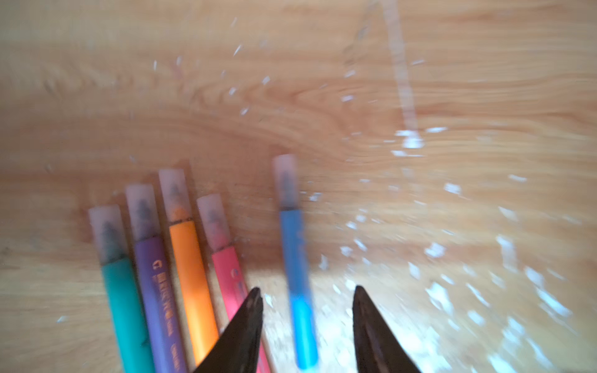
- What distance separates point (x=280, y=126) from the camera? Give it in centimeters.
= 16.1
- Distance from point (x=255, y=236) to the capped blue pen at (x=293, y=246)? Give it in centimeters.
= 3.1
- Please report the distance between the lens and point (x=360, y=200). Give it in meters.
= 0.155
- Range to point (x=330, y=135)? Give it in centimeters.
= 16.1
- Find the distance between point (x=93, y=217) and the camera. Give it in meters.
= 0.144
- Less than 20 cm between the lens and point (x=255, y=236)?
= Yes.
